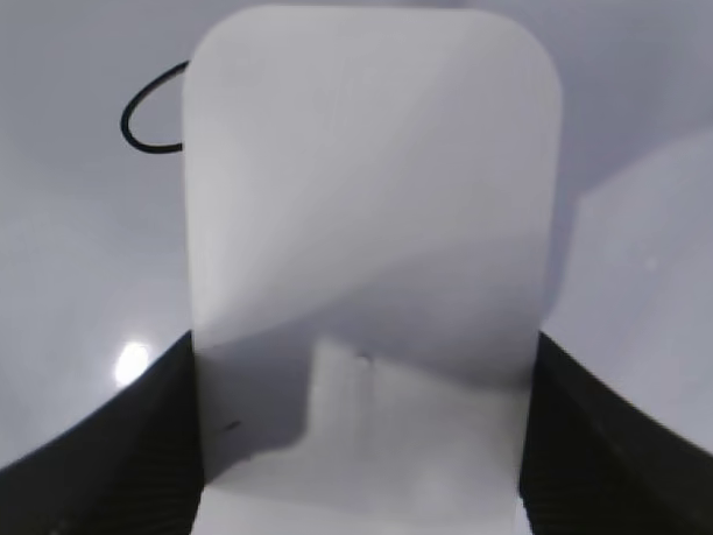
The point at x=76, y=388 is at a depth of 8 in.
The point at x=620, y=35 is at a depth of 6 in.
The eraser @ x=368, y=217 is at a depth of 4 in.
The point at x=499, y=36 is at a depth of 3 in.
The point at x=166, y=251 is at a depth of 7 in.
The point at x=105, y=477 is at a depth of 3 in.
